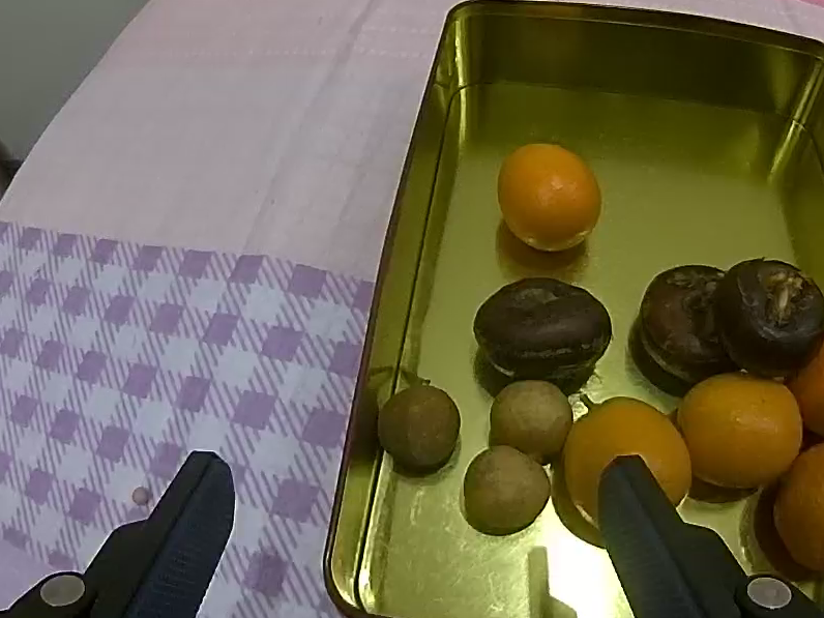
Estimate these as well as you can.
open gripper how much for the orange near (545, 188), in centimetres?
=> 3.6cm
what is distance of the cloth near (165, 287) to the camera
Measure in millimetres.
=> 243mm
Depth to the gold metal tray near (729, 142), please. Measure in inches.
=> 9.9in
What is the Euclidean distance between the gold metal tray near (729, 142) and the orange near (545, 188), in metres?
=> 0.108m
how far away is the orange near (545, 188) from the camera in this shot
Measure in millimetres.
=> 212mm
